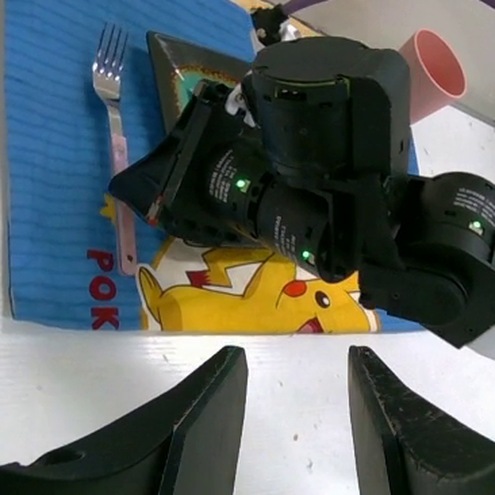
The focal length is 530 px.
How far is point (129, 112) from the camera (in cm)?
44.9
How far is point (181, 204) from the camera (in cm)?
32.4
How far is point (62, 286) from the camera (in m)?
0.364
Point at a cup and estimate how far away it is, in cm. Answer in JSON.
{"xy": [438, 83], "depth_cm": 60.8}
